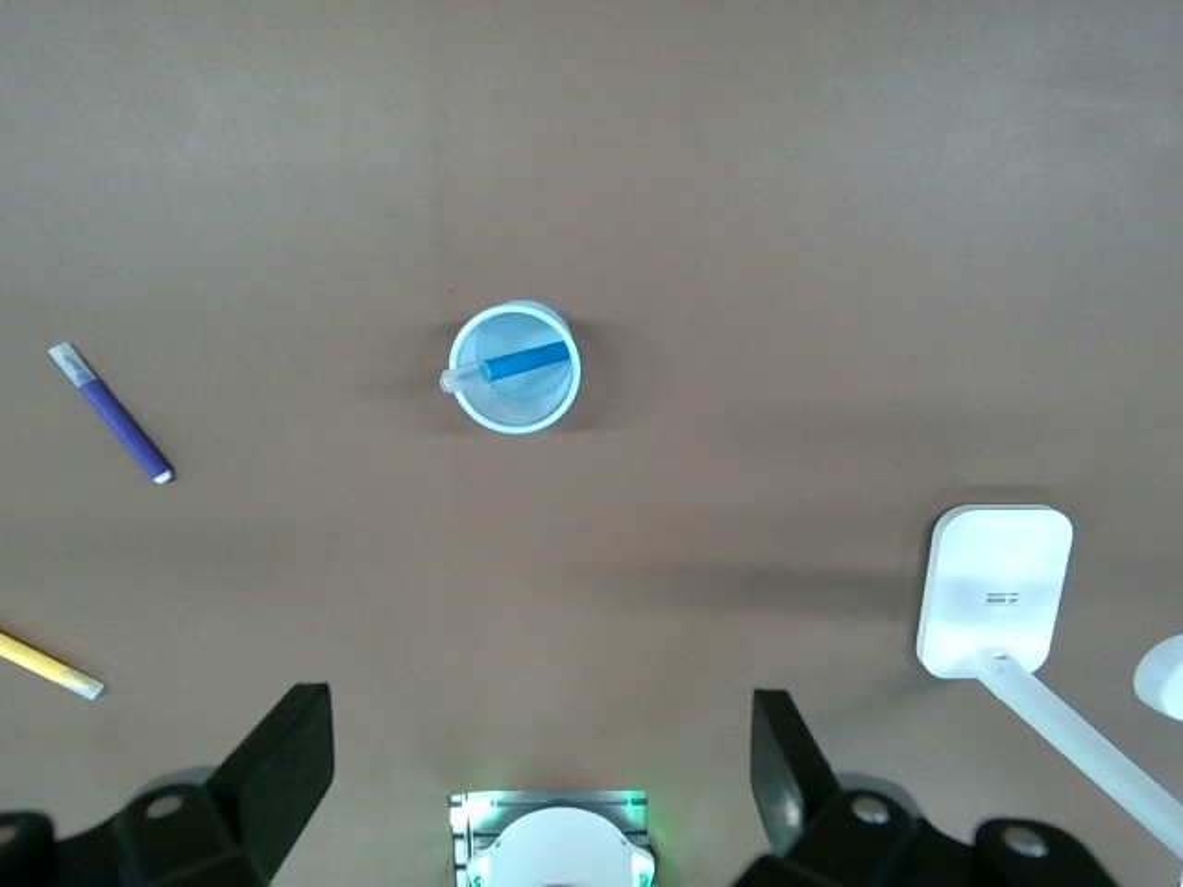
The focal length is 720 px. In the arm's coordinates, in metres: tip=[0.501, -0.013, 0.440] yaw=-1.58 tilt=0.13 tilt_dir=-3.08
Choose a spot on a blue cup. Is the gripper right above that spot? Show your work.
Blue cup: at (538, 420)
Spot straight below the gripper: (569, 408)
Gap right in the picture ≈ -0.022 m
Gap up in the picture ≈ -0.010 m
Picture right, in the arm's axes = (cos(yaw), sin(yaw)) = (cos(-1.58), sin(-1.58)) = (-0.009, -1.000)
Picture up, in the arm's axes = (-sin(yaw), cos(yaw)) = (1.000, -0.009)
Move = gap right * picture right + gap up * picture up = -0.022 * (-0.009, -1.000) + (-0.010) * (1.000, -0.009) = (-0.010, 0.022) m
Goal = tip + move = (0.501, -0.013) + (-0.010, 0.022) = (0.491, 0.009) m
Distance to move = sqrt((-0.010)^2 + 0.022^2) = 0.024 m
Lined up (within 0.02 m)? 0.024 >= 0.02, so no
